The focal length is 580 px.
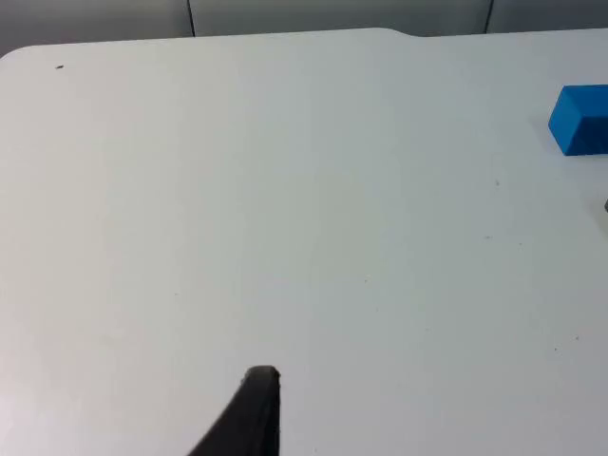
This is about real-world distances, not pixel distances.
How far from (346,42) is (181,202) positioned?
0.330 meters

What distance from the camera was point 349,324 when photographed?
46.8 centimetres

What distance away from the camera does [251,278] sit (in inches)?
19.68

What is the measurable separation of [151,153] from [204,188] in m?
0.081

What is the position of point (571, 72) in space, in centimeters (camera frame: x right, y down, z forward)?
(31.1, -19.6, 69.4)

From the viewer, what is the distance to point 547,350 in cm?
45.1

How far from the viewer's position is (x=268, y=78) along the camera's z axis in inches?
27.43

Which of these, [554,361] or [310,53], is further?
[310,53]

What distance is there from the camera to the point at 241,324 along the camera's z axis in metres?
0.470

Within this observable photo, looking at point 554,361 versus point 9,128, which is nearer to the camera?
point 554,361

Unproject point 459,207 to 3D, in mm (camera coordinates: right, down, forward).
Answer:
(143, -29, 552)

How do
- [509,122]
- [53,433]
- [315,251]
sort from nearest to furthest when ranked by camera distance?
[53,433] → [315,251] → [509,122]

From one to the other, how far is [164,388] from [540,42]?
2.019 ft

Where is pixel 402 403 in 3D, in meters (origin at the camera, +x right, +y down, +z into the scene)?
(0.069, 0.119, 0.424)

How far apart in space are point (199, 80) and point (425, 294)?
1.271 ft

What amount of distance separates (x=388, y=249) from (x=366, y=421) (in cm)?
16.1

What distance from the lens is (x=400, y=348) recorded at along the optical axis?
454mm

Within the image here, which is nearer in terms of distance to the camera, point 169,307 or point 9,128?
point 169,307

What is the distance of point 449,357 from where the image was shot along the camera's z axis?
1.467ft

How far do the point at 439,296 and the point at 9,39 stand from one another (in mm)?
684

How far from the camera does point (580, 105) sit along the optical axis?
568 mm

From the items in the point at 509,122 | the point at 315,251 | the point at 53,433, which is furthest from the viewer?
the point at 509,122

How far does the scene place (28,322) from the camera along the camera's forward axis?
47.5 centimetres
